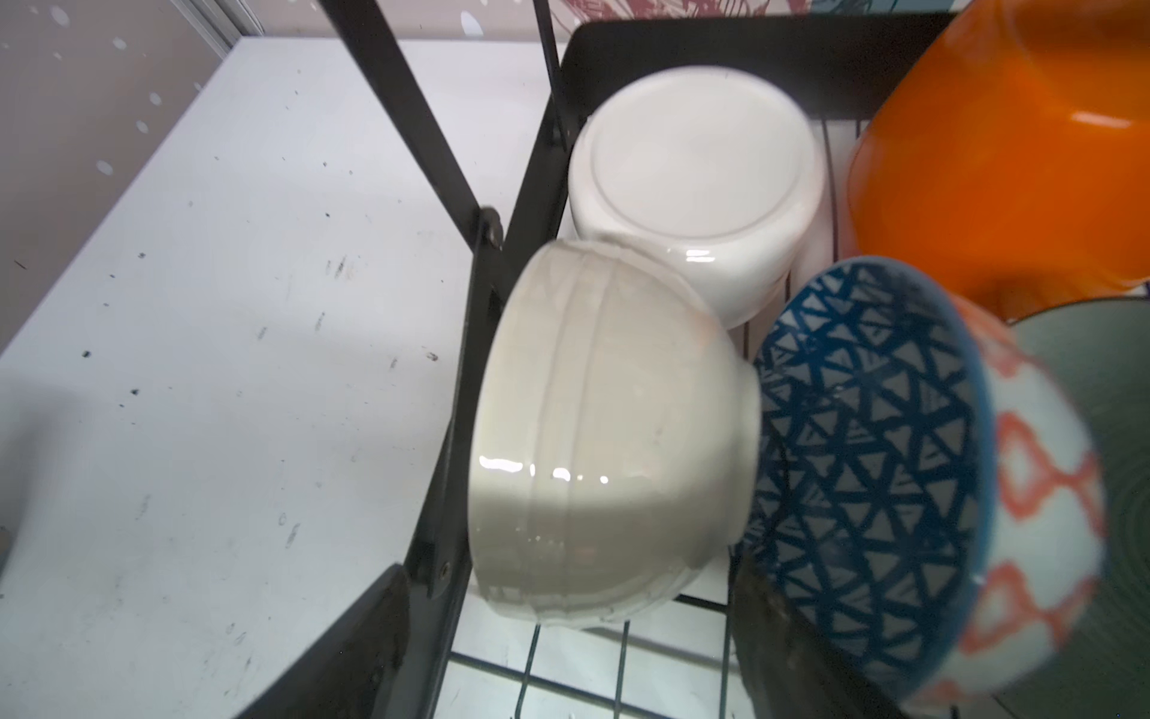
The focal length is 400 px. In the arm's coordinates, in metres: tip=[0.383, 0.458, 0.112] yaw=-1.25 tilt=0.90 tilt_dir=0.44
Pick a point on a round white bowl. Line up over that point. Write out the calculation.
Round white bowl: pixel (617, 435)
Where the gripper would land: (568, 584)
Gap right in the picture: about 0.014 m
Gap up in the picture: about 0.028 m
Picture right, in the arm's axes = (cos(yaw), sin(yaw)) = (cos(-1.25), sin(-1.25)) = (0.315, -0.949)
Picture up, in the arm's axes = (-sin(yaw), cos(yaw)) = (0.949, 0.315)
Move = gap right * picture right + gap up * picture up = 0.014 * (0.315, -0.949) + 0.028 * (0.949, 0.315) = (0.031, -0.004) m
New position = tip + move = (0.383, 0.458) + (0.031, -0.004) = (0.414, 0.454) m
Length of the move = sqrt(0.031^2 + (-0.004)^2) = 0.031 m
Lined up before the move (within 0.02 m)? 0.031 >= 0.02, so no
